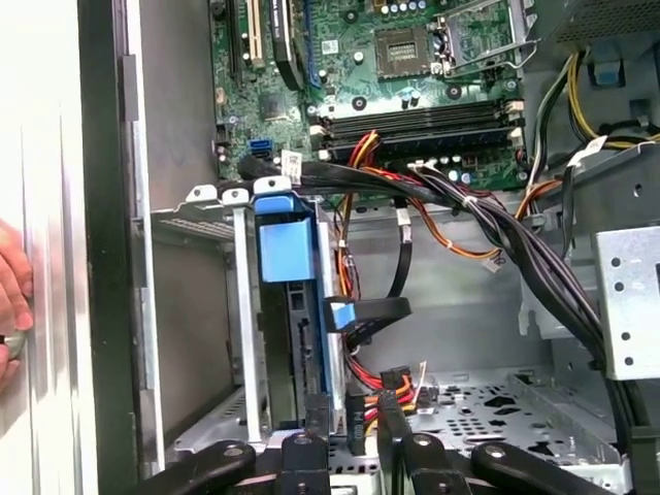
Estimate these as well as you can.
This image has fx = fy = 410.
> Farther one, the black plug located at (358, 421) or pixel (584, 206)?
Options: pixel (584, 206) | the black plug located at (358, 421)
pixel (584, 206)
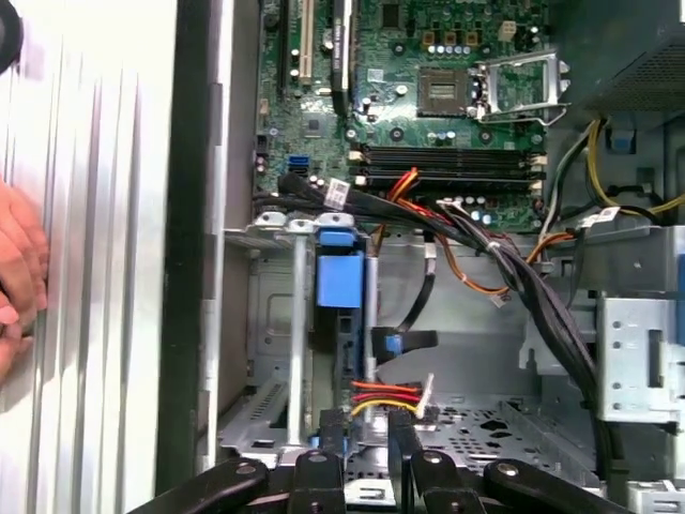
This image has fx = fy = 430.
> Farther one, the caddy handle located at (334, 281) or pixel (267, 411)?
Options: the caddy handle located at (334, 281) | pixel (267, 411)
pixel (267, 411)
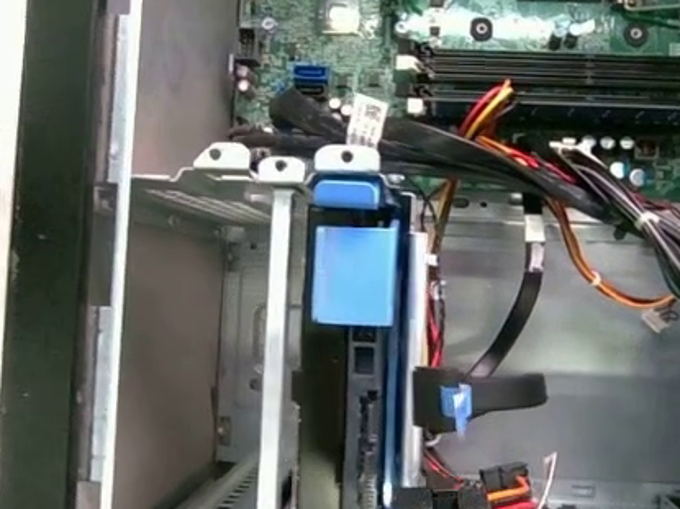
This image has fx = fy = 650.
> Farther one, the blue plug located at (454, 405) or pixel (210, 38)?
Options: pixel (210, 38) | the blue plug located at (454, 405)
pixel (210, 38)
